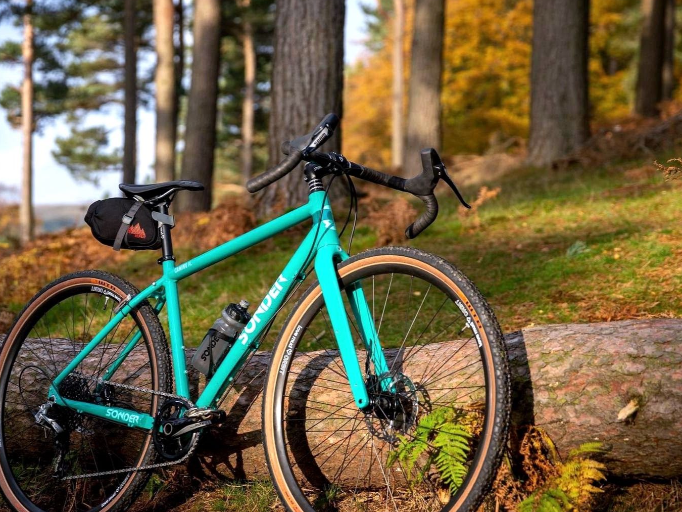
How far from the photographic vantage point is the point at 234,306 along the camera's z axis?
125 inches

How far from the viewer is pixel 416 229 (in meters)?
2.91

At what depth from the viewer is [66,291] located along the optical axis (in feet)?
12.0

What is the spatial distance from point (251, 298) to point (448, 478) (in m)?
3.45

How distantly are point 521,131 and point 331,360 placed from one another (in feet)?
70.3

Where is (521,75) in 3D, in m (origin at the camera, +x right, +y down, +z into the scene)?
(5.58, -5.62, 21.96)

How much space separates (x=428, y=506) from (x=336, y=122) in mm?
1670

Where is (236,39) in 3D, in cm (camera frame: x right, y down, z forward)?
(-461, -954, 3063)

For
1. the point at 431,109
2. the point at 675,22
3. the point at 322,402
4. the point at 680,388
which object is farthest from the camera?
the point at 675,22

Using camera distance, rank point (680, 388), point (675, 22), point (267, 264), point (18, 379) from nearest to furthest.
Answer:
point (680, 388) < point (18, 379) < point (267, 264) < point (675, 22)

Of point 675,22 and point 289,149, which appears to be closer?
point 289,149

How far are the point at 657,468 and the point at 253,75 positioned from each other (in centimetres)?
2943

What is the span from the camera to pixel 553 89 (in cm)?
1068

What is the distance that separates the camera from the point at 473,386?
2982mm

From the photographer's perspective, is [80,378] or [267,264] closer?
[80,378]

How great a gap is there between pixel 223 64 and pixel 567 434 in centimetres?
3097

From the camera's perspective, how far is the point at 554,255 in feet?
19.3

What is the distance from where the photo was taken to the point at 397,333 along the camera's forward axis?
4622 millimetres

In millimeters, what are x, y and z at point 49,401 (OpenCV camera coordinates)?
(-1522, 760, 3553)

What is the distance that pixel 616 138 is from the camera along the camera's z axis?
1025 cm

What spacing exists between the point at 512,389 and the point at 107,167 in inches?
1304

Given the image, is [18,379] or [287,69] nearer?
[18,379]

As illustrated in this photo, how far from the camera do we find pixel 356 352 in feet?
9.78
